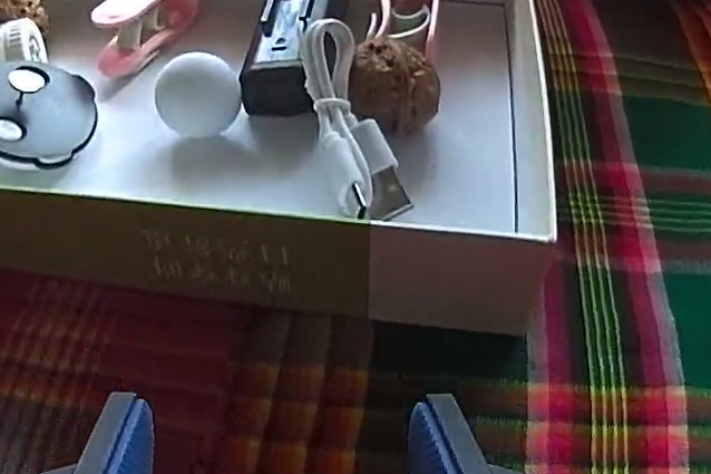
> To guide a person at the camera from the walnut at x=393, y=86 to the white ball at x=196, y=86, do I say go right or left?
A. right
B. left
B
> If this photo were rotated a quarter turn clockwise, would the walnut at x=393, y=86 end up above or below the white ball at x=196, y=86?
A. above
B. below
B
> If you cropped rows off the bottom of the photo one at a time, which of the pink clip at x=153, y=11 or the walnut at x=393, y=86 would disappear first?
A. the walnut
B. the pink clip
A
